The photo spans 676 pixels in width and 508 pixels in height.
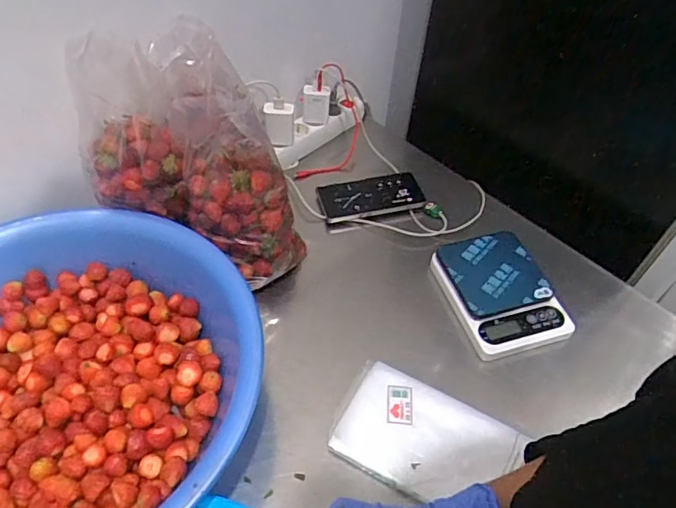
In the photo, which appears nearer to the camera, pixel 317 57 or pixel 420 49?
pixel 317 57

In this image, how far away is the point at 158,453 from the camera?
52.5 centimetres

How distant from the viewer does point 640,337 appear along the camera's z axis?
701mm

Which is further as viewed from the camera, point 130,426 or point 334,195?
point 334,195

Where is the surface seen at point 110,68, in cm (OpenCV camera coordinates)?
(-27.3, -22.2, 63.1)

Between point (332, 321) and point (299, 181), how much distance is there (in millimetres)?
268

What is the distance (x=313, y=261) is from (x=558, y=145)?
0.428m

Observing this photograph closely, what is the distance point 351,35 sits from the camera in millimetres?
834

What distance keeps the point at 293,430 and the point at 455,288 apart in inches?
11.17

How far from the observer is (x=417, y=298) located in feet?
2.484

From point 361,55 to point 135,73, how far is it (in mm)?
438

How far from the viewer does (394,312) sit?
0.744 metres

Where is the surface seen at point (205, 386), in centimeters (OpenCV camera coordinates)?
(-14.3, 14.3, 56.8)

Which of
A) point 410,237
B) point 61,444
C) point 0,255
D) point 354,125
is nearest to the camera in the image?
point 61,444

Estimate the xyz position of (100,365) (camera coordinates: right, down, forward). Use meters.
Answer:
(-0.263, 0.124, 0.582)

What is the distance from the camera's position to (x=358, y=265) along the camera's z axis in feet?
2.596

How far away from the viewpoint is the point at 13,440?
1.733 ft

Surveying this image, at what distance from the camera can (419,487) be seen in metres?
0.553

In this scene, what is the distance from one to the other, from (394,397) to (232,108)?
0.374 meters

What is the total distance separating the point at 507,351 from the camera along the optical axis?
0.674 m

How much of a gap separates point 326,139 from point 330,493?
591mm

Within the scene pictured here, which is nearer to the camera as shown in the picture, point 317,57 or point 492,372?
point 492,372

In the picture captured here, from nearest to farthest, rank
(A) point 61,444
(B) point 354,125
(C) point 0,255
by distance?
(A) point 61,444, (C) point 0,255, (B) point 354,125
